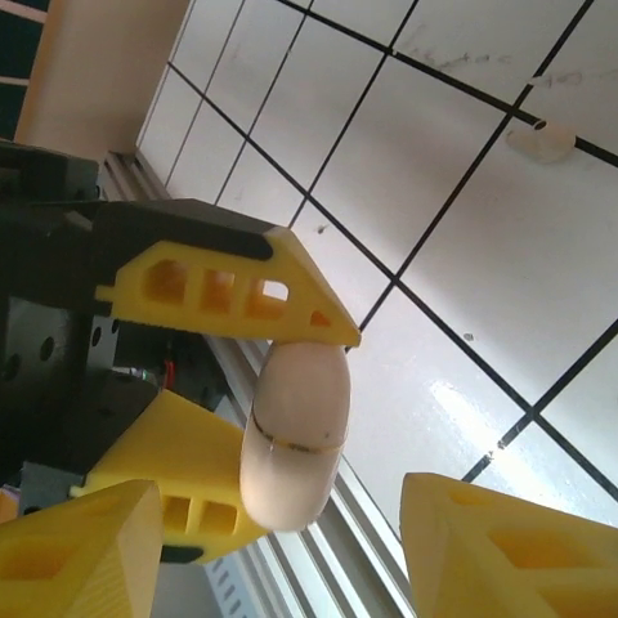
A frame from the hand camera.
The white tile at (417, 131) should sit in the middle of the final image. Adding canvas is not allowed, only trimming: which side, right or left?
Left.

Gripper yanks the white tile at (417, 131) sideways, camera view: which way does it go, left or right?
Left.

